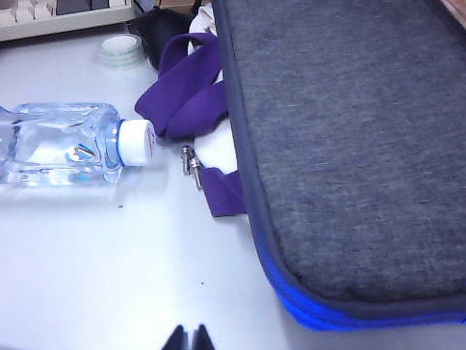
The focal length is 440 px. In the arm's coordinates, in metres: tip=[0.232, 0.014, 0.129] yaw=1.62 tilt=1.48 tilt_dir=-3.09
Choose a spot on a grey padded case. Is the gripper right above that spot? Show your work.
Grey padded case: pixel (371, 109)
Where the gripper would land: below the image
Error right in the image ≈ 0.082 m
Error up in the image ≈ 0.163 m
Image right, in the arm's axes = (cos(yaw), sin(yaw)) = (cos(1.62), sin(1.62)) = (-0.049, 0.999)
Image up, in the arm's axes = (-sin(yaw), cos(yaw)) = (-0.999, -0.049)
Move = error right × image right + error up × image up = 0.082 × (-0.049, 0.999) + 0.163 × (-0.999, -0.049) = (-0.167, 0.074) m
New position = tip + move = (0.232, 0.014) + (-0.167, 0.074) = (0.065, 0.088) m
Distance to move = √((-0.167)² + 0.074²) = 0.183 m
Lined up (within 0.02 m)? 0.183 ≥ 0.02, so no
